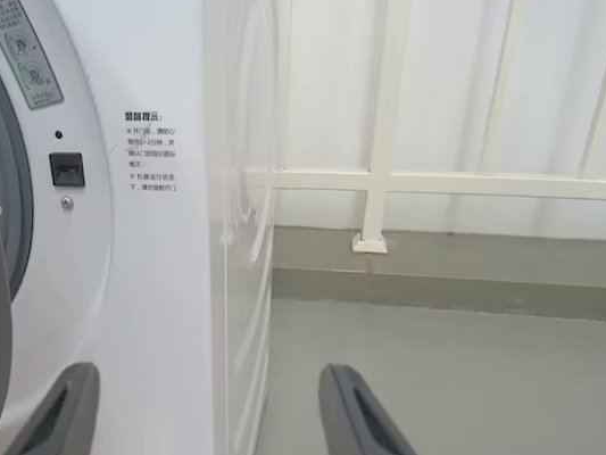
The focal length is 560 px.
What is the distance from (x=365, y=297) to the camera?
1.281 m

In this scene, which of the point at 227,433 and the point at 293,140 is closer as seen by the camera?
the point at 227,433

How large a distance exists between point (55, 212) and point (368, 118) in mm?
1043

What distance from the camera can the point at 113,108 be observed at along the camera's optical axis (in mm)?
336

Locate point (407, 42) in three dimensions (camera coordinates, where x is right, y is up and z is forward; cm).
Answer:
(20.7, 37.9, 132.7)

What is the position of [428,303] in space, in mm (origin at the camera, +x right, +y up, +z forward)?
(265, -168, 1277)

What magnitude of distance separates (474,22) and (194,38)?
1.107 metres

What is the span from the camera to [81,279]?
0.393m

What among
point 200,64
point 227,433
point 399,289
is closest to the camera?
point 200,64

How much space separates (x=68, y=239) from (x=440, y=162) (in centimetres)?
112.7

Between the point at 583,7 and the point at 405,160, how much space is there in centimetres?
42.6

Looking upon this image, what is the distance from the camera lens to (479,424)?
2.951ft

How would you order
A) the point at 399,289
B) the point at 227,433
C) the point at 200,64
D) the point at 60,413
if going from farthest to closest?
1. the point at 399,289
2. the point at 227,433
3. the point at 200,64
4. the point at 60,413

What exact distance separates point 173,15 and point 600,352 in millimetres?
1087

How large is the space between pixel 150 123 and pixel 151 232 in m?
0.068

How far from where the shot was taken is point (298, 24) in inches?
51.24

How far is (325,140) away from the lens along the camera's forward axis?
4.496ft

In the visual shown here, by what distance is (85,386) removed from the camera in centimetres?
9.2

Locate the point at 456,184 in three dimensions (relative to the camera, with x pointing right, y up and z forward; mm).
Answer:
(321, 84, 1331)

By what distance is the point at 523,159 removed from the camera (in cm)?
138.1

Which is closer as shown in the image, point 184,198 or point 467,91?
point 184,198

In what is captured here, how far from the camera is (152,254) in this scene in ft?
1.199

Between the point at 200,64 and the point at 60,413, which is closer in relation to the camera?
the point at 60,413
